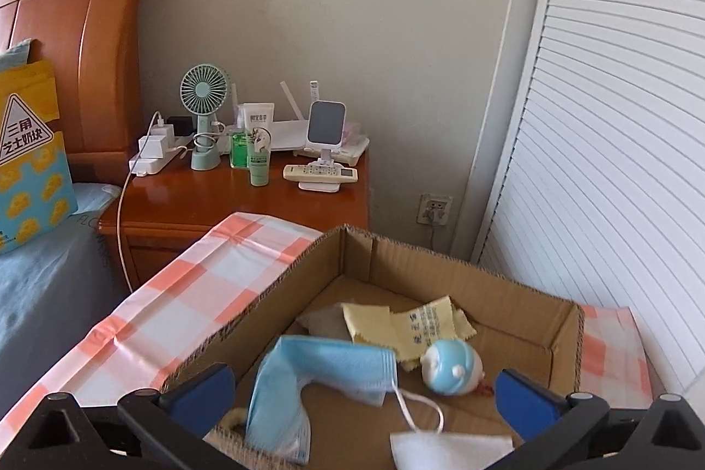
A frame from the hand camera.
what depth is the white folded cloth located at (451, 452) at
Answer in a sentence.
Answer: The range from the camera to the white folded cloth located at (451, 452) is 24.7 centimetres.
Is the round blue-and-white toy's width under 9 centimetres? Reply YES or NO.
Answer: YES
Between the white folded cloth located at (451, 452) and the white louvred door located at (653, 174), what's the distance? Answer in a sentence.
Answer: The white louvred door lies at a distance from the white folded cloth located at (451, 452) of about 42.7 centimetres.
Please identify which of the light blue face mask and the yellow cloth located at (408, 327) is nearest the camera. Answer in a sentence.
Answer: Between the yellow cloth located at (408, 327) and the light blue face mask, the nearer to the camera turns out to be the light blue face mask.
